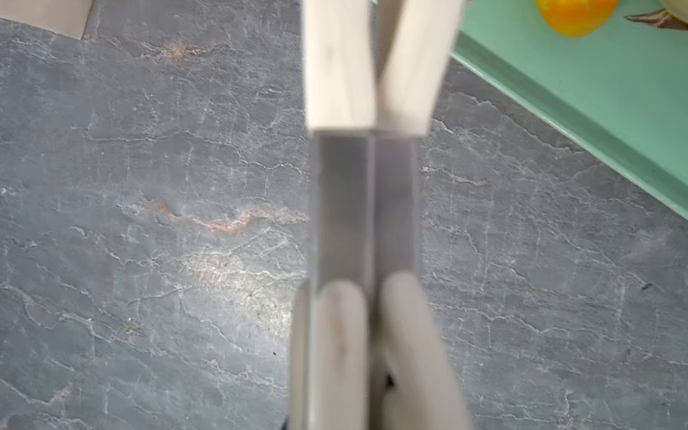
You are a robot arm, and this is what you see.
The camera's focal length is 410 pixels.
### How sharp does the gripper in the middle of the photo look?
Somewhat blurry

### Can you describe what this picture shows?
A pale-and-grey gripper is seen above a grey stone-patterned surface, with part of a green tray holding a yellow-orange item at the upper right and a beige corner at the upper left.

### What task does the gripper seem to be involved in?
It seems to be moving over a surface near a tray of food-like items, perhaps to pick or place something.

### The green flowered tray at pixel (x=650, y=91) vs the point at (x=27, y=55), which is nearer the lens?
The green flowered tray at pixel (x=650, y=91)

